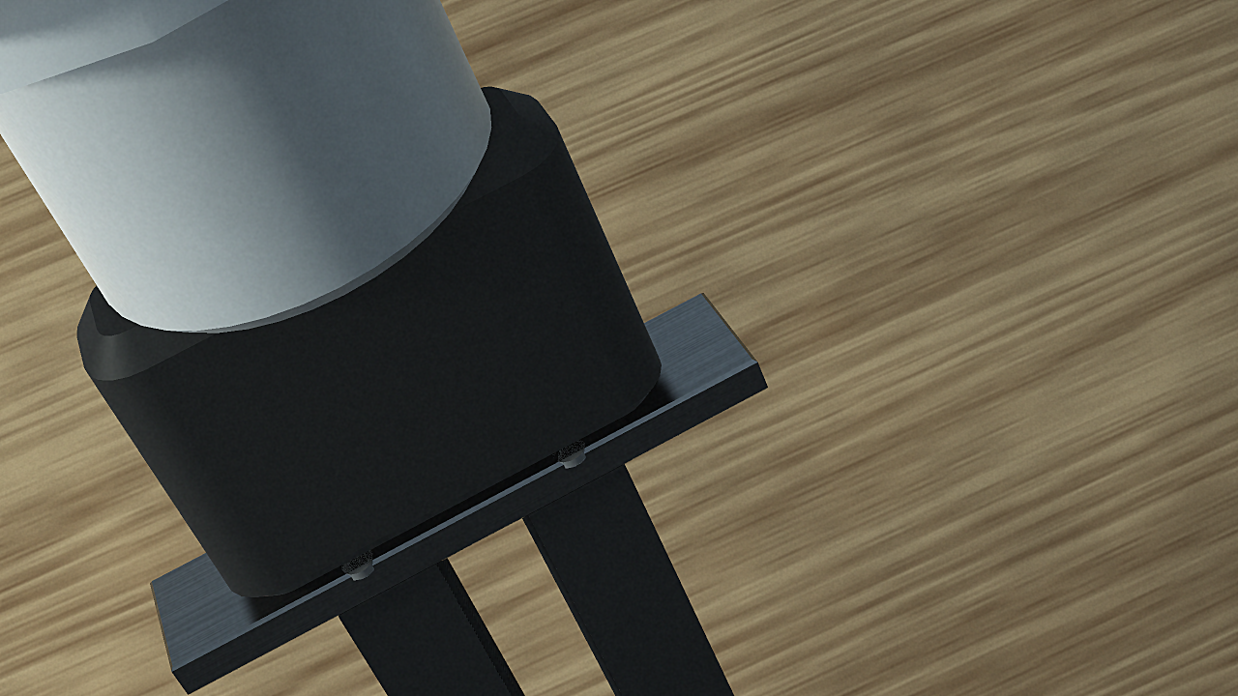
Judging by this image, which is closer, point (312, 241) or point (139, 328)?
point (312, 241)

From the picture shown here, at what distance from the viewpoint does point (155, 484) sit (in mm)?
652

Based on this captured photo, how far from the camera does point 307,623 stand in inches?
11.53

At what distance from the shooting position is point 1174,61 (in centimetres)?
69.5

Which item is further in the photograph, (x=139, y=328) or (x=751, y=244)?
(x=751, y=244)

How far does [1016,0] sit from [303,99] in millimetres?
504

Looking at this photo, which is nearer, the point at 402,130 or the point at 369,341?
the point at 402,130

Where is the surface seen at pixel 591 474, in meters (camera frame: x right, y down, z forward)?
(-0.004, 0.018, 0.297)

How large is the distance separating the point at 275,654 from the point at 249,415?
380mm

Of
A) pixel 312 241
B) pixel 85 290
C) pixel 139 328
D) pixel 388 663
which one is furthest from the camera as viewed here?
pixel 85 290

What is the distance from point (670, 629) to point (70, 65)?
142mm

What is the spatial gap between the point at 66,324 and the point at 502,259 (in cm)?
42.7

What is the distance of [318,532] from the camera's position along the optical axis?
28.4 cm

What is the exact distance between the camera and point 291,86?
23.4 centimetres

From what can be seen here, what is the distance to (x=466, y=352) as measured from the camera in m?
0.28

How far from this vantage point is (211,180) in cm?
23.7

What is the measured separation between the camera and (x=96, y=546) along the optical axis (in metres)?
0.65

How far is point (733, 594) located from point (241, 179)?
0.42 meters

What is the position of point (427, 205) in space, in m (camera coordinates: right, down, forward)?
(-0.023, -0.017, 0.251)

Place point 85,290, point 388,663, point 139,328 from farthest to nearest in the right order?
1. point 85,290
2. point 388,663
3. point 139,328

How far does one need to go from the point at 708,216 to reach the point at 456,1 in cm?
11.5

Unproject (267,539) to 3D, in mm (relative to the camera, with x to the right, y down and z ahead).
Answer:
(-48, 26, 282)

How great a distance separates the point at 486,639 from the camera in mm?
310
